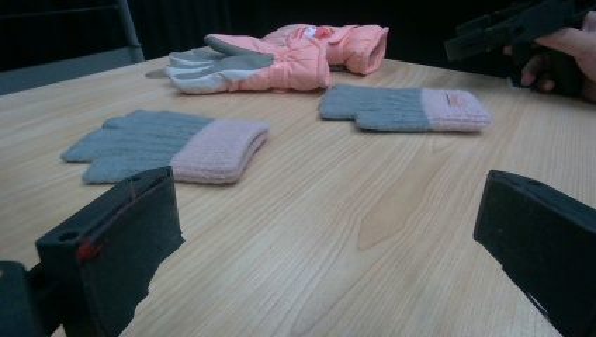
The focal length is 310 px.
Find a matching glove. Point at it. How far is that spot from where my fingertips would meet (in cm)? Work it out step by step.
Where the fingertips would meet: pixel (324, 189), depth ~ 11.4 cm
Matching glove: pixel (144, 141), depth ~ 25.5 cm
Forward = object depth - fingertip depth = 25.5 - 11.4 = 14.1 cm
Right of the fingertips ~ -13.9 cm
Down from the fingertips ~ -3.1 cm
Straight-line distance = sqrt(forward**2 + right**2 + down**2) = sqrt(14.1**2 + (-13.9)**2 + (-3.1)**2) = 20.0 cm
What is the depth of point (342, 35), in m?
0.407
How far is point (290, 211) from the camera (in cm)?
19.4
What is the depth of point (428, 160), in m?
0.239
